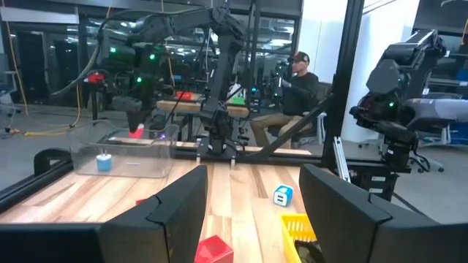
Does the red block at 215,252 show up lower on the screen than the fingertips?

Yes

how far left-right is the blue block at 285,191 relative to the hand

Right 98 millimeters

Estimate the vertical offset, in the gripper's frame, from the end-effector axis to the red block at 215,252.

Down 215 millimeters

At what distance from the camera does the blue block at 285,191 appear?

Approximately 520 millimeters

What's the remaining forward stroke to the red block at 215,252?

Approximately 159 millimeters

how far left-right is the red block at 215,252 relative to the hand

Left 39 millimeters

